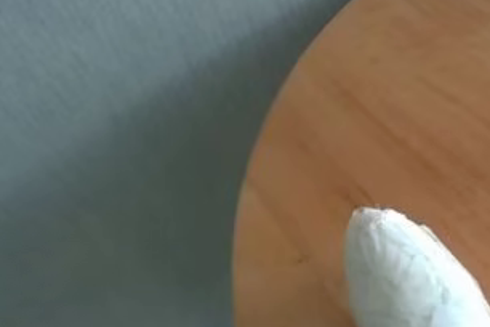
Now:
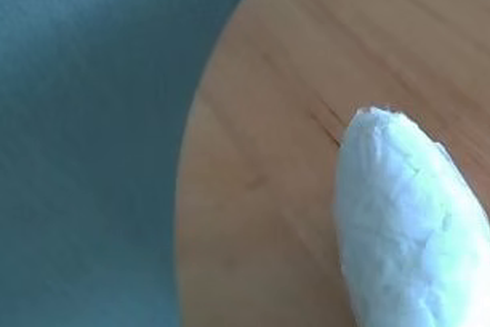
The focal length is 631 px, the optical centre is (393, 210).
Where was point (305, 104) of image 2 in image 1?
[339, 186]
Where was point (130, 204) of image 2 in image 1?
[182, 272]
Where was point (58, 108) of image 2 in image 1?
[117, 190]
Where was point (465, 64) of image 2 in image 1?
[477, 141]
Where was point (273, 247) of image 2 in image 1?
[318, 316]
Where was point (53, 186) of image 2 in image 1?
[113, 260]
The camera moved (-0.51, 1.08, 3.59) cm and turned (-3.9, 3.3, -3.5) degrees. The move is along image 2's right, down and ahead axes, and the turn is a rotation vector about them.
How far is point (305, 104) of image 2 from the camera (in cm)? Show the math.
Same point in image 1: (339, 186)
Lens distortion: small
Without the rotation = (339, 186) rotated by (3.9, -3.3, 3.5) degrees = (305, 138)
Disparity in y = 138 − 104 = 34 px
Pixels from centre = 138 − 210 = -72 px
Depth = (focal length × move down − pixels from centre × move ahead) ÷ disparity = (631 × 1.08 − (-72) × 3.59) ÷ 34 = (681.48 − (-258.48)) ÷ 34 = 939.96 ÷ 34 = 27.6 cm
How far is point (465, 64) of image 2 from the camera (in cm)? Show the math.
Same point in image 1: (477, 141)
Lens distortion: small
Without the rotation = (477, 141) rotated by (3.9, -3.3, 3.5) degrees = (446, 102)
Disparity in y = 102 − 64 = 38 px
Pixels from centre = 102 − 210 = -108 px
Depth = (focal length × move down − pixels from centre × move ahead) ÷ disparity = (631 × 1.08 − (-108) × 3.59) ÷ 38 = (681.48 − (-387.72)) ÷ 38 = 1069.2 ÷ 38 = 28.1 cm
